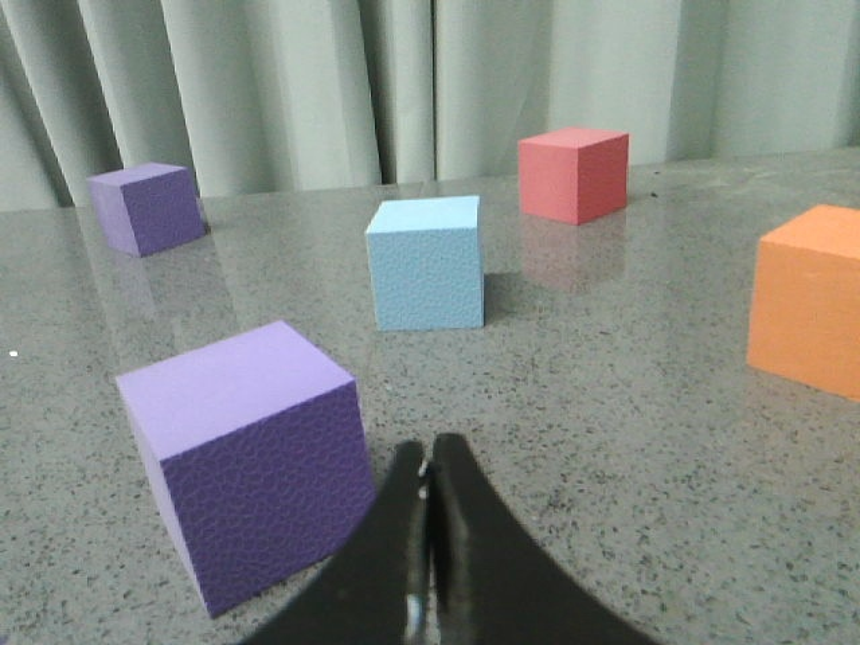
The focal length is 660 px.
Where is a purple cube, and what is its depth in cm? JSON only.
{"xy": [246, 422], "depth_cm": 19.2}
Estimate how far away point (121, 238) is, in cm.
54.5
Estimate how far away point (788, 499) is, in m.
0.23
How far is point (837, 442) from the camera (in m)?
0.25
